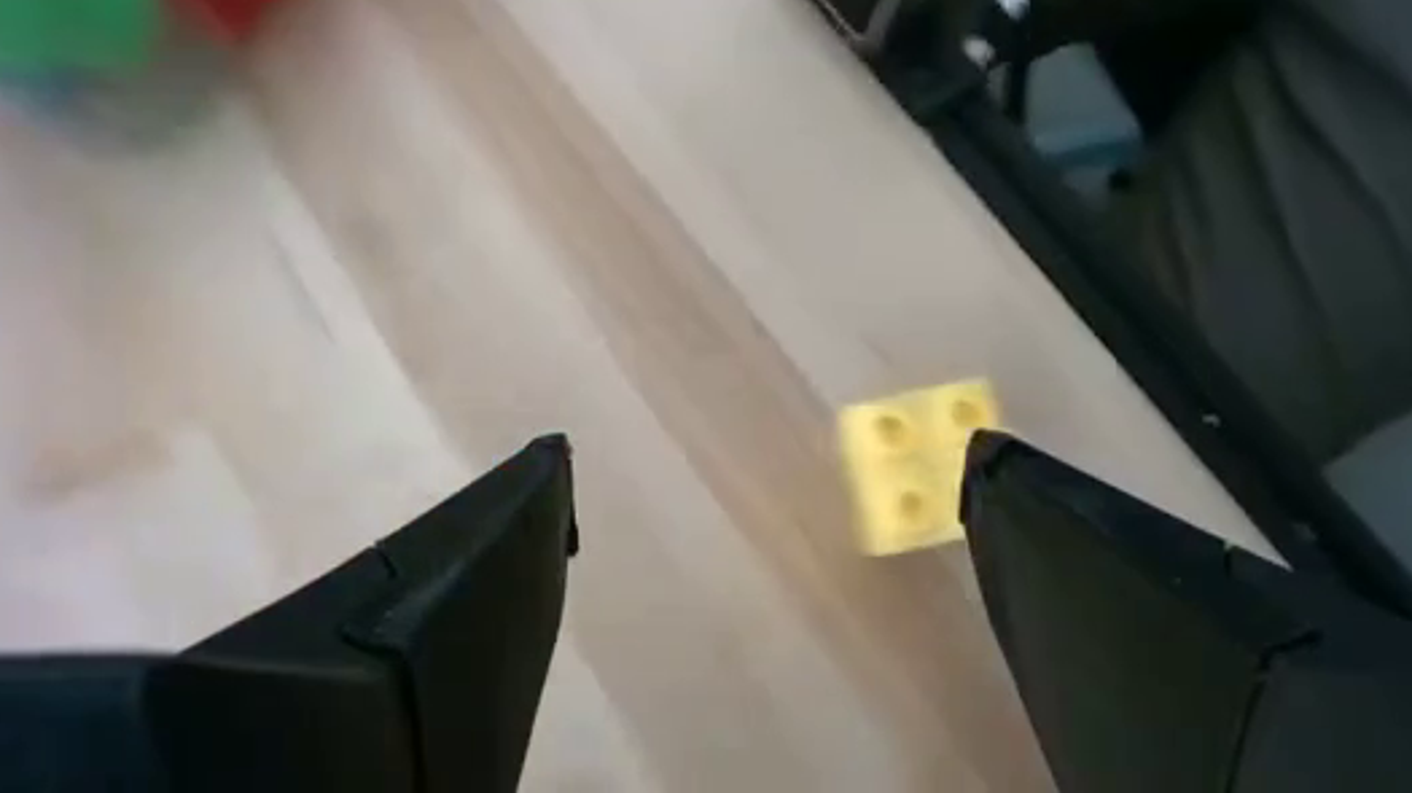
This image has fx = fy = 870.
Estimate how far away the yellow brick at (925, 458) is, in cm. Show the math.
Physical span ≈ 3.2 cm
Edges: (912, 394), (943, 541)
Span in pixels = √((943 - 912)² + (541 - 394)²) = 150 px
Depth = focal length × physical span / span in pixels = 870 × 3.2 / 150 = 18.6 cm
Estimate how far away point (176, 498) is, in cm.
20.4
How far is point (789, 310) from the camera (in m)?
0.215
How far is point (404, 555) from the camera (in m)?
0.073
